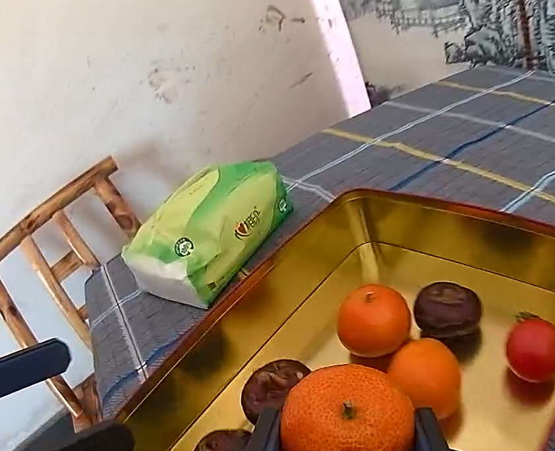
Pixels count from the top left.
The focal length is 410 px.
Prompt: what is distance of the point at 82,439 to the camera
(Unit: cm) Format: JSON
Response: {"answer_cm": 11.2}

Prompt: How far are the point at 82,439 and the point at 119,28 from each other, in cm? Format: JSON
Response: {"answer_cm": 94.3}

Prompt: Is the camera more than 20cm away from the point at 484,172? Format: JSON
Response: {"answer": true}

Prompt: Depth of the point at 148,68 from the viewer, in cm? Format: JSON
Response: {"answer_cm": 88.7}

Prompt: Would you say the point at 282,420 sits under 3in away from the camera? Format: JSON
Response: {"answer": false}

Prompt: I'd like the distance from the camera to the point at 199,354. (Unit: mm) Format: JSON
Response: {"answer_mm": 219}

